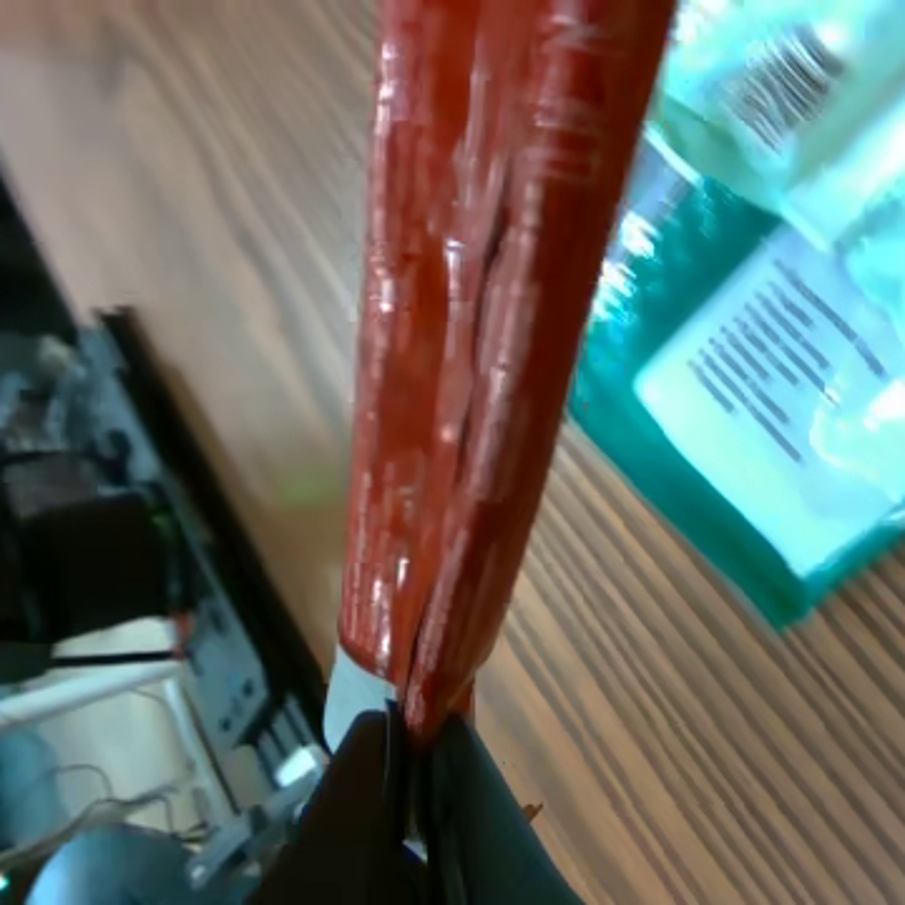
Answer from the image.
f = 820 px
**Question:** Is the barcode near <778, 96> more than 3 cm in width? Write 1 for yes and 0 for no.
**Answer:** 0

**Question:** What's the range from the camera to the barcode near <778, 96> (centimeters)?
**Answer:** 13.5

